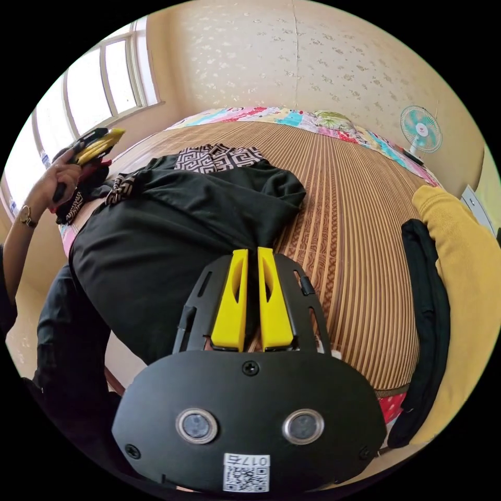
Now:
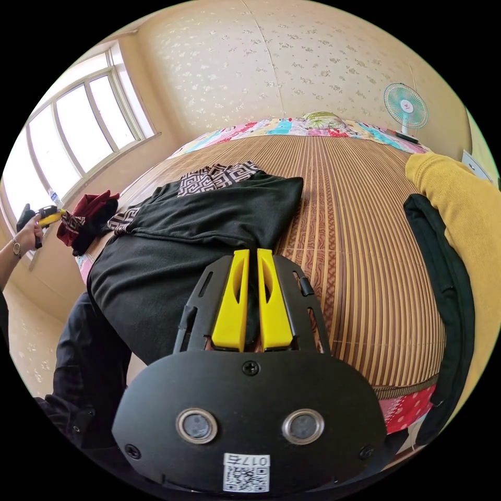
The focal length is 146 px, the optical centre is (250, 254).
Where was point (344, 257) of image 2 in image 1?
[343, 265]
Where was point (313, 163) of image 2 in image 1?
[321, 163]
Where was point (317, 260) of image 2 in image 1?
[318, 264]
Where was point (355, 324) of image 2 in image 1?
[346, 329]
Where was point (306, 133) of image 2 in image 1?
[315, 130]
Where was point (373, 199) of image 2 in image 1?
[374, 213]
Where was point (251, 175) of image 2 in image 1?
[255, 162]
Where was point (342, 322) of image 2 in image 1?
[335, 326]
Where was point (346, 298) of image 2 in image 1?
[341, 304]
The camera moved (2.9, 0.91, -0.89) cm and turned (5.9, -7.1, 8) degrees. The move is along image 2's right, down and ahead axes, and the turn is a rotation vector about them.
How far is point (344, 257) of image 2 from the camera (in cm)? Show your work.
Match in image 1: (343, 265)
Lens distortion: too large to triangulate
Depth: about 17.3 cm
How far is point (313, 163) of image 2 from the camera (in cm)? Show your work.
Match in image 1: (321, 163)
Lens distortion: too large to triangulate
Depth: about 37.0 cm
